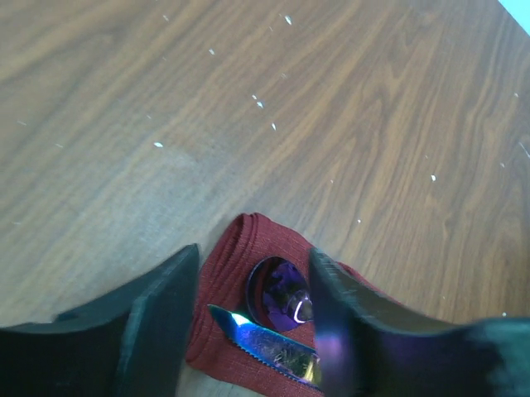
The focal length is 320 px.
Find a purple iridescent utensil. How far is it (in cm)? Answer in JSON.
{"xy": [278, 303], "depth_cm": 17.6}
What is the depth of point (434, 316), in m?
0.26
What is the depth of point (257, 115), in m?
0.24
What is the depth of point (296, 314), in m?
0.18
